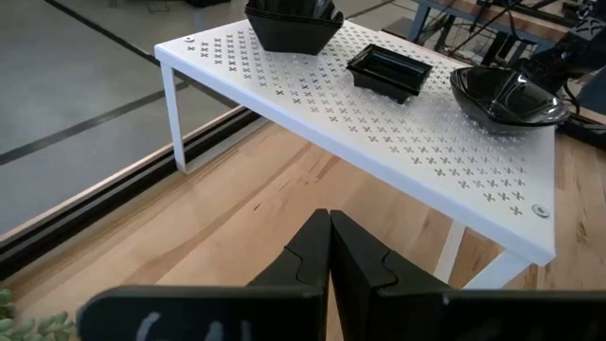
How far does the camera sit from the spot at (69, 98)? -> The camera is 1.708 metres from the spot at (69, 98).
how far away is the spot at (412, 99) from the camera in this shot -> It's about 0.260 metres away.
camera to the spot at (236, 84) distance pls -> Depth: 0.231 metres.
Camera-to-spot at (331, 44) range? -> 0.320 metres or so.
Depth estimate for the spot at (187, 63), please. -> About 0.247 metres from the camera.
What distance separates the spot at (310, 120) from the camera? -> It's roughly 0.212 metres from the lens.
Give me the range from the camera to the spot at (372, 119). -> 0.227 metres.
